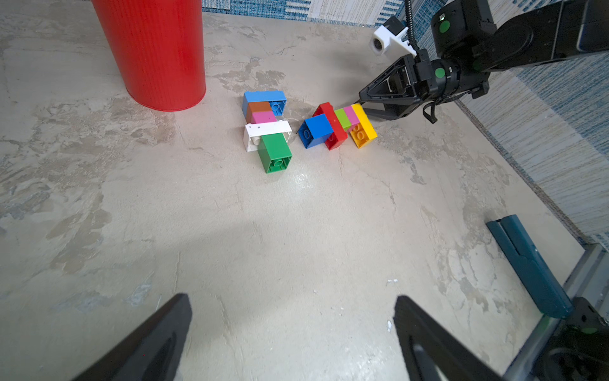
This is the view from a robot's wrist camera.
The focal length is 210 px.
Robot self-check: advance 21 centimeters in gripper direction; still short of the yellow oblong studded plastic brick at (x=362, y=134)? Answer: Yes
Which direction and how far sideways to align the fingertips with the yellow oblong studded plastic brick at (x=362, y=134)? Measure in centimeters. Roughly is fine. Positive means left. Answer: -12
